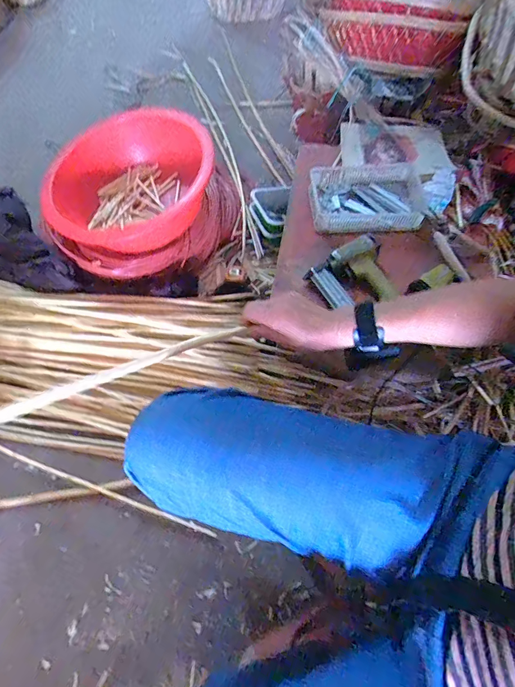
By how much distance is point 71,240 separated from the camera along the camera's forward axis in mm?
881

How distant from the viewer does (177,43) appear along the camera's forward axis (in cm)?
167.6

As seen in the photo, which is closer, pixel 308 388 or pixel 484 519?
pixel 484 519

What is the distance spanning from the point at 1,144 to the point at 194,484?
5.313ft

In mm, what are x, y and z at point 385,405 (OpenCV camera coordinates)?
(307, 149, 877)

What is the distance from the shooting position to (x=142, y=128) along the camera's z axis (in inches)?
40.50

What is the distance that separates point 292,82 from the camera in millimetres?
1100

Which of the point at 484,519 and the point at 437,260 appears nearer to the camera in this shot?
the point at 484,519

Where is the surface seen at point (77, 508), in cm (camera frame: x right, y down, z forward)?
(-37.7, 34.6, 76.8)

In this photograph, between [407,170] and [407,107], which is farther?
[407,107]

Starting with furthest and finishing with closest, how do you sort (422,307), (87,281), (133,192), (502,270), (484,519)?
(133,192)
(87,281)
(502,270)
(422,307)
(484,519)

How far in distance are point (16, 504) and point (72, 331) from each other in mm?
379

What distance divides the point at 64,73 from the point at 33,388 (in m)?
1.437

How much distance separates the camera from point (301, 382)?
856 mm

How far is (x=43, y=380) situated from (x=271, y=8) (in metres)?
1.921

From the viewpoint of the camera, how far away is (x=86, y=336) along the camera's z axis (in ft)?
2.746

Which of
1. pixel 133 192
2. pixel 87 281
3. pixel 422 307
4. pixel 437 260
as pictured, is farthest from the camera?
pixel 133 192

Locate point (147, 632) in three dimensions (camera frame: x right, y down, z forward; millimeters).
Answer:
(-205, 537, 682)

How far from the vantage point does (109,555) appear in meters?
0.738

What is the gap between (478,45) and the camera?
0.772 m

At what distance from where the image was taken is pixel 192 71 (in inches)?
59.00

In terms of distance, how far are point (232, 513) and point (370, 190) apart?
2.511ft

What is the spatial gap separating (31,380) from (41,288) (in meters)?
0.243
